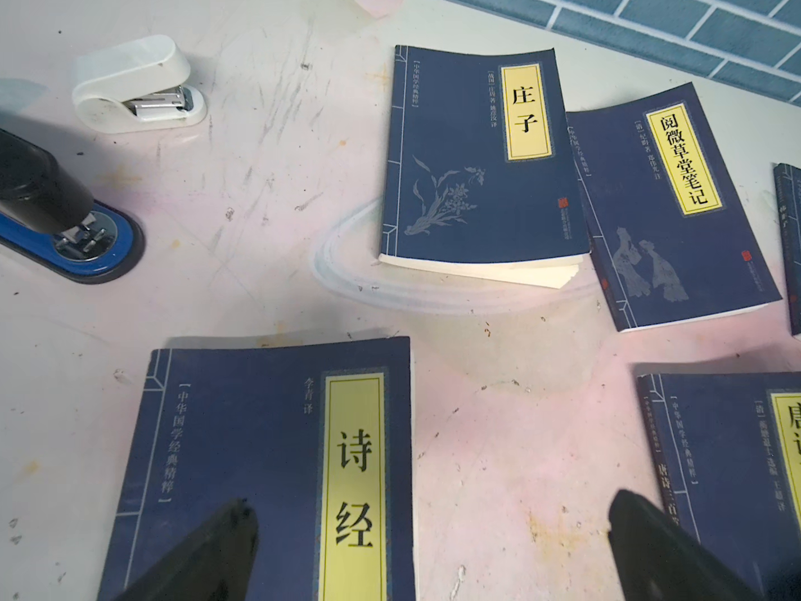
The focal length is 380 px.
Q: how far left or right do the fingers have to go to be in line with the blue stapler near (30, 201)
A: left 0.165 m
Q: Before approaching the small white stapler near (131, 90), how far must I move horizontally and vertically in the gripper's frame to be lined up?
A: left 0.170 m / up 0.084 m
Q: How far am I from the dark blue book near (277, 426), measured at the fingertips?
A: roughly 0.110 m
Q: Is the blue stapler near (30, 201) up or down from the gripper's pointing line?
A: up
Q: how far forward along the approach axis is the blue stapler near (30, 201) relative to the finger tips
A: roughly 0.092 m
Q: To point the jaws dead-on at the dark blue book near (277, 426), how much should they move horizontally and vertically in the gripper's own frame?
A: left 0.072 m / down 0.046 m
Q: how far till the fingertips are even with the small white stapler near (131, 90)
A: roughly 0.176 m
